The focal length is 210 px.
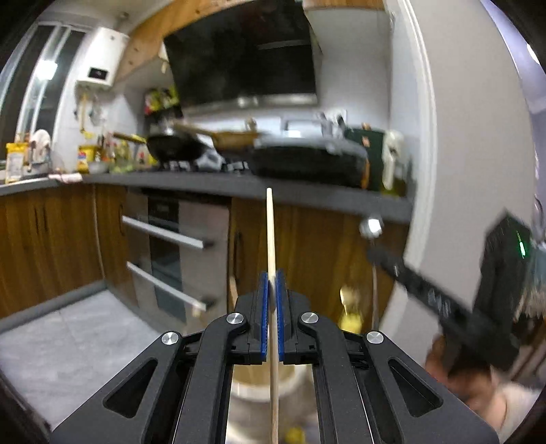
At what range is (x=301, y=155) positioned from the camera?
413mm

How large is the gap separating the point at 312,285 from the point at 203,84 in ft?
3.98

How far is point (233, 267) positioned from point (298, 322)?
523 mm

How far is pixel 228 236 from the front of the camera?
0.57 metres

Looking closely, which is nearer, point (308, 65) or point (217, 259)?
point (217, 259)

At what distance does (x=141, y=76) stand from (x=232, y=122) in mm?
870

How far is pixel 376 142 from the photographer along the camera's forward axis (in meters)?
0.68

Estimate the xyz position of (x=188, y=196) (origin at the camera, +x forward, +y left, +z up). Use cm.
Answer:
(63.5, 27.3, 9.4)

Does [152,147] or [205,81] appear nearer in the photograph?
[152,147]

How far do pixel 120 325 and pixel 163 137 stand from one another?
1.03 m

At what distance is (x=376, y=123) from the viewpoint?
83.7 centimetres

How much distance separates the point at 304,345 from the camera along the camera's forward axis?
0.07 m

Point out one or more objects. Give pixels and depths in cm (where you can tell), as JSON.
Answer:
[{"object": "pale wooden chopstick", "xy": [271, 232]}, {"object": "built-in oven", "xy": [167, 252], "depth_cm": 69.2}, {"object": "dark grey kitchen counter", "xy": [307, 194], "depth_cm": 43.9}]

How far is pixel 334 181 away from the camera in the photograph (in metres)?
0.44

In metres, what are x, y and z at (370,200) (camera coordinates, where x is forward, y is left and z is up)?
(0.388, -0.193, 0.051)

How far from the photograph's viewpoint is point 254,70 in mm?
854

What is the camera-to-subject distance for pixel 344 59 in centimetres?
80.7

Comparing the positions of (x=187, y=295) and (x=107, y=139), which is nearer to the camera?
(x=187, y=295)
